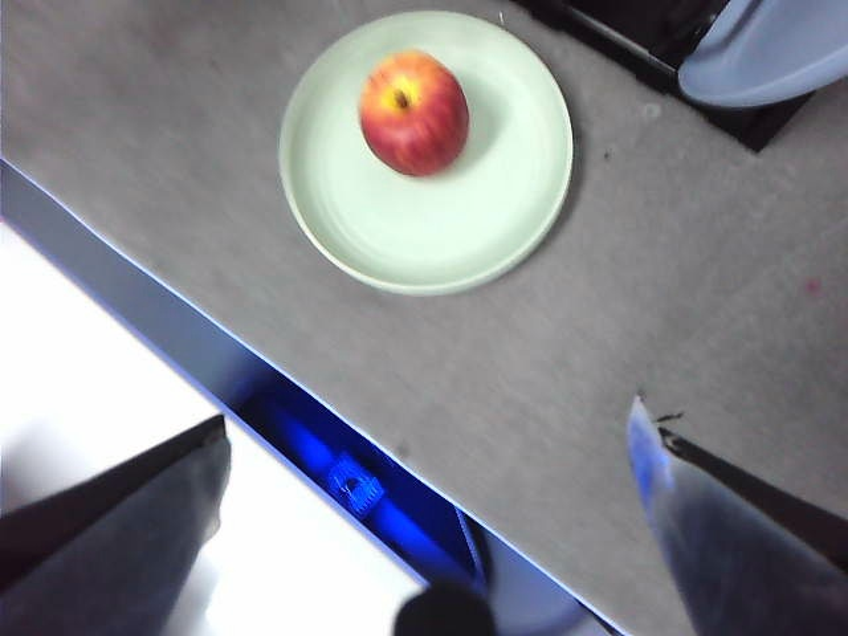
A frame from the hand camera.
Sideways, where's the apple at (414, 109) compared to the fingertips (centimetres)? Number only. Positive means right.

-1.2

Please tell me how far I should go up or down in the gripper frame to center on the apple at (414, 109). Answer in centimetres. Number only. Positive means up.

5.8

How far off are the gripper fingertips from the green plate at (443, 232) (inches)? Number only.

11.7

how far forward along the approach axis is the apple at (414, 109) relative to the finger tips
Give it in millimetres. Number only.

272

